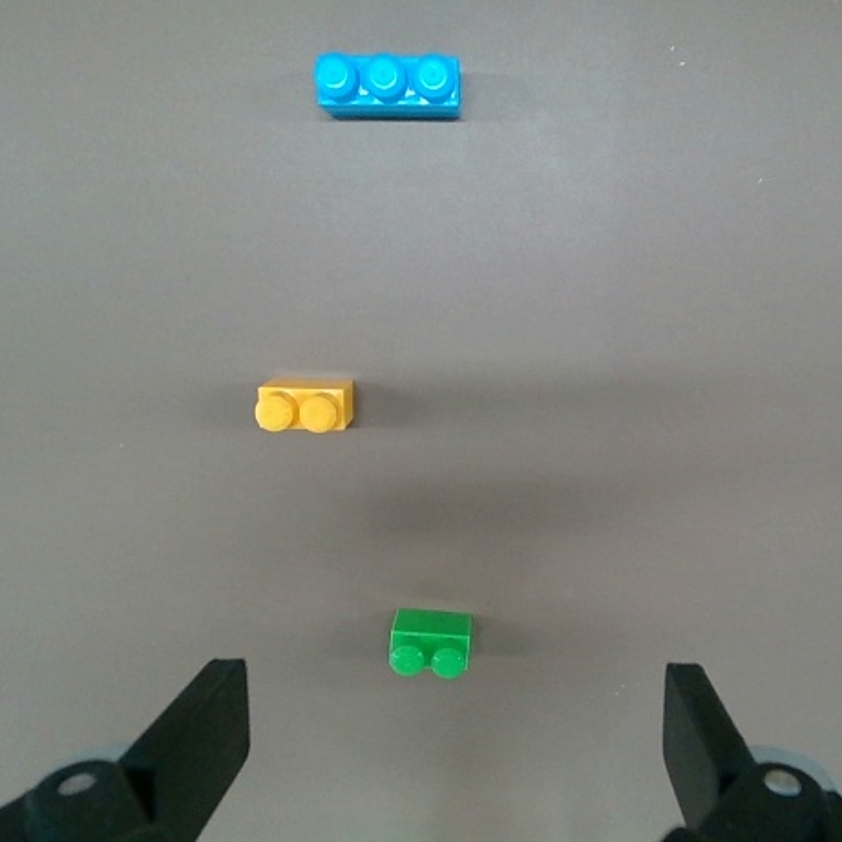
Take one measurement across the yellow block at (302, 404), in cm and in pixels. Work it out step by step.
Actual span ≈ 6.6 cm
Edges: (258, 403), (353, 407)
Span in the image = √((353 − 258)² + (407 − 403)²) = 95 px
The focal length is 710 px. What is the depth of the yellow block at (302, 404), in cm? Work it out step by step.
Depth = focal length × actual span ÷ span in the image = 710 × 6.6 ÷ 95 = 49.3 cm
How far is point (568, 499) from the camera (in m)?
0.578
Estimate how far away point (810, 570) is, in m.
0.599
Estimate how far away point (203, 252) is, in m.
0.524
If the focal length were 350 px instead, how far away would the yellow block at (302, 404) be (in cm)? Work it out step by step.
Depth = focal length × actual span ÷ span in the image = 350 × 6.6 ÷ 95 = 24.3 cm
